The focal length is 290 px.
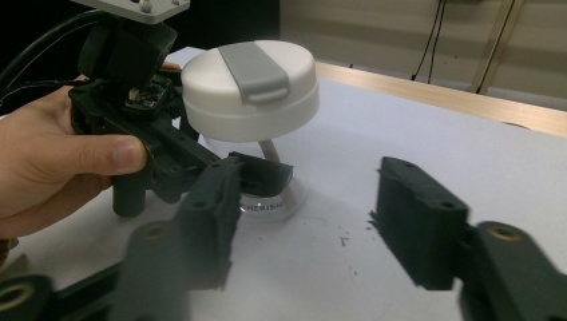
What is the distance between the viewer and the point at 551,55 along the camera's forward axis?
109.7 centimetres

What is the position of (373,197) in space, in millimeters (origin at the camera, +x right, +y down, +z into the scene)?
(73, 30, 233)

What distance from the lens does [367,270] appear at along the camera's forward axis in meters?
0.185

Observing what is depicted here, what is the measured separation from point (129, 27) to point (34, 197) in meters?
0.100

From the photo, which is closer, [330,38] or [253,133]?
[253,133]

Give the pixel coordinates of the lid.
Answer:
[250, 86]

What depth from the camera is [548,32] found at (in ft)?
3.508

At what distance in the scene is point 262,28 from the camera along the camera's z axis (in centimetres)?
130.4

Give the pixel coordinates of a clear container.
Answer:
(268, 201)

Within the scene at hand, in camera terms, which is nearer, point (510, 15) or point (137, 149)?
point (137, 149)

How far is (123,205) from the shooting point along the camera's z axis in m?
0.210

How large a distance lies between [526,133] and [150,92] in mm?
336

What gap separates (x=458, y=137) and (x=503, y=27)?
1194mm

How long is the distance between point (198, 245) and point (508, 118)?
40.6 cm

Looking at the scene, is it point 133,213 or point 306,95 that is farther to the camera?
point 133,213

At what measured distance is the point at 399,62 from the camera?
55.65 inches

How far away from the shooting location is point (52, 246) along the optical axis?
0.218m

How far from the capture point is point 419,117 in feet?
1.046

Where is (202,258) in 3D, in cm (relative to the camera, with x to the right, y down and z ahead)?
(-2.0, 2.4, 7.1)
